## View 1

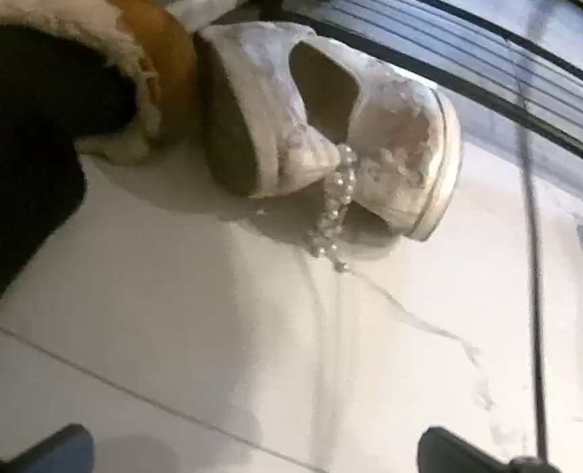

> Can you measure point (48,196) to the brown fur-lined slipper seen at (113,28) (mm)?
~115 millimeters
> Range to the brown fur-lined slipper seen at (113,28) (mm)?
~266 millimeters
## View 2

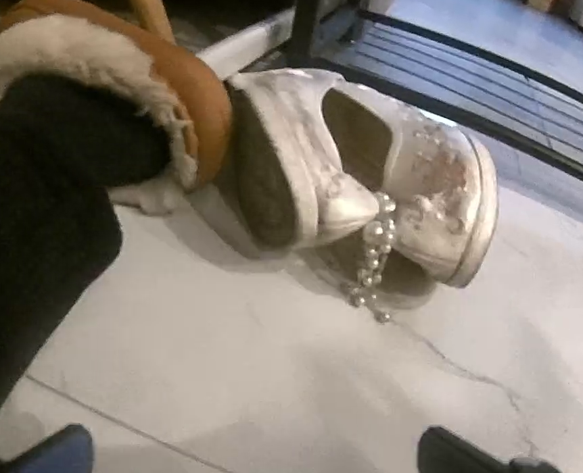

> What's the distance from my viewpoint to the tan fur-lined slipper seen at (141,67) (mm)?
~277 millimeters
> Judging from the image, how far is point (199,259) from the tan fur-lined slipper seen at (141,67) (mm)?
~121 millimeters
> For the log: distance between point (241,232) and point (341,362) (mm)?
~111 millimeters
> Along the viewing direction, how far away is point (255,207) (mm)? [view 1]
~311 millimeters
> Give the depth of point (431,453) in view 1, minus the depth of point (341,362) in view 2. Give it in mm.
-130 millimeters
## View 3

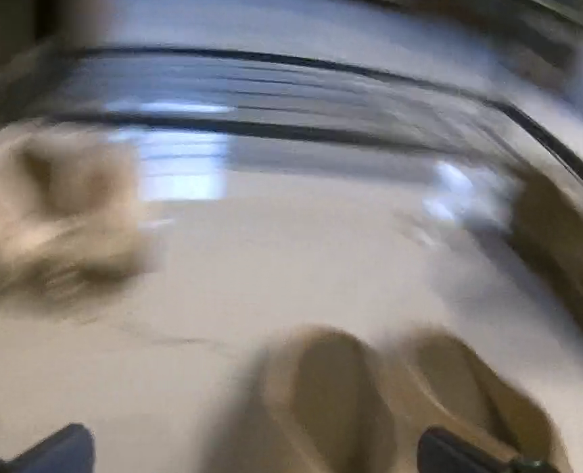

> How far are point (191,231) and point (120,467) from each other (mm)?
~226 millimeters
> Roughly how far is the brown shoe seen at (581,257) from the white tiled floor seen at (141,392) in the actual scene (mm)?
~398 millimeters
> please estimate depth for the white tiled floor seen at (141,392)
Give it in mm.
~275 millimeters
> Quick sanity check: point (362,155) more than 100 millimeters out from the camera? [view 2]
yes
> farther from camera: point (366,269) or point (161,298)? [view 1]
point (366,269)
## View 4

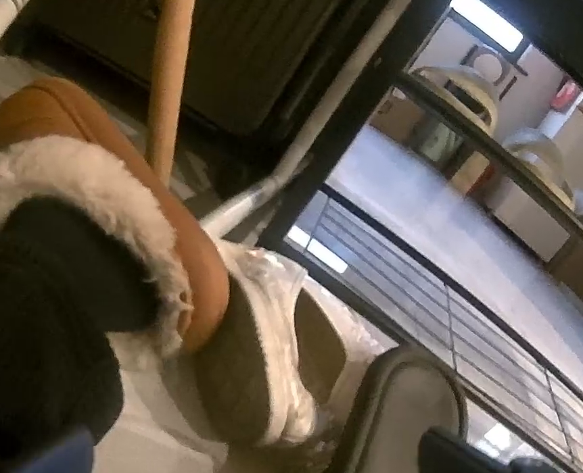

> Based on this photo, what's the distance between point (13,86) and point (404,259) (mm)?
~683 millimeters
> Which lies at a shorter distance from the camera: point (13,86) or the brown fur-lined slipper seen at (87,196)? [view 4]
the brown fur-lined slipper seen at (87,196)
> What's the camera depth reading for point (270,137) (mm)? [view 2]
~266 millimeters
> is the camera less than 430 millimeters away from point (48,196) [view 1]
yes
